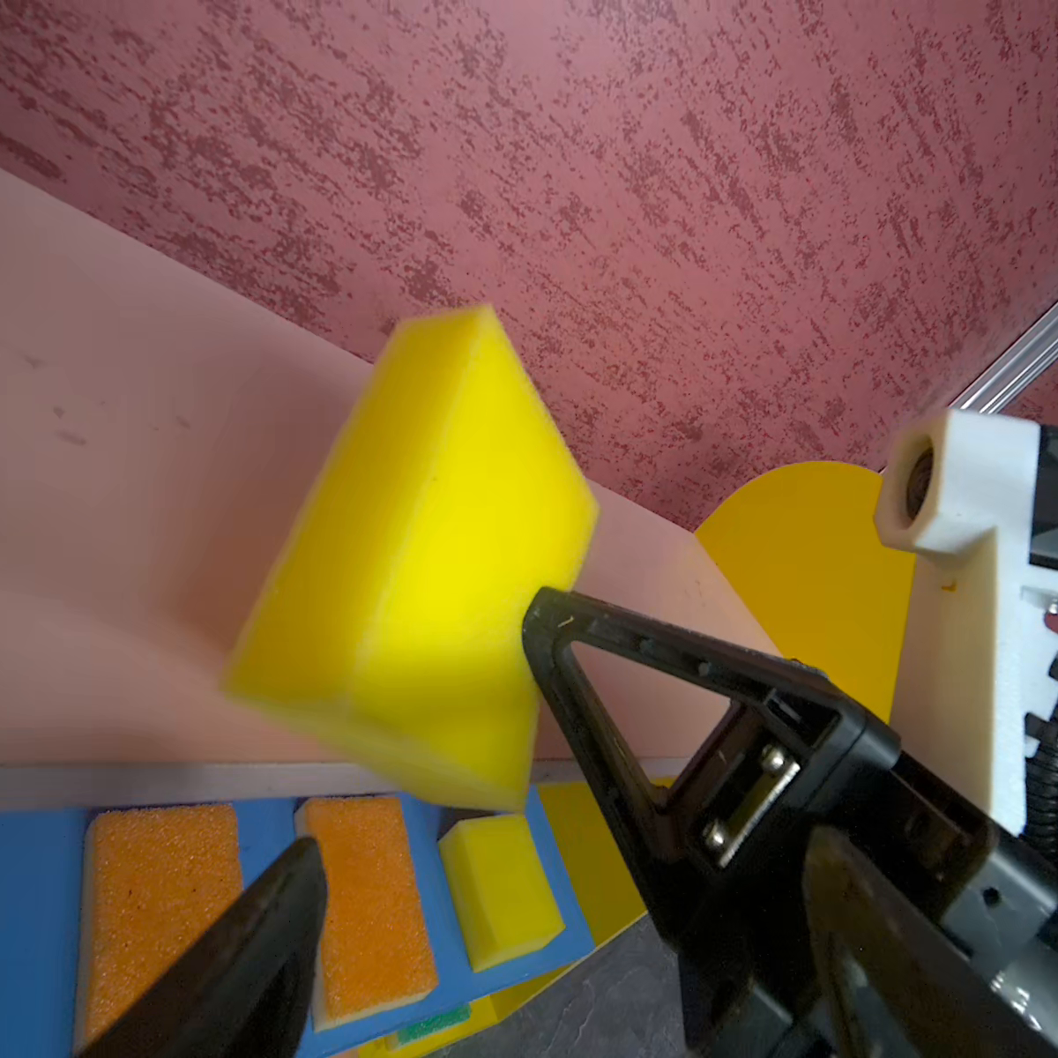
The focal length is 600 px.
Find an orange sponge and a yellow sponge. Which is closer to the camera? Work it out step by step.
Orange sponge: pixel (374, 949), depth ≈ 35.1 cm
Yellow sponge: pixel (497, 883), depth ≈ 42.7 cm
Compare the depths: 35.1 < 42.7
Closer: orange sponge
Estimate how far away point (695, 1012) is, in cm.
11.7
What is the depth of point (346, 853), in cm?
37.8
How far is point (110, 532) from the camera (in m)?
0.130
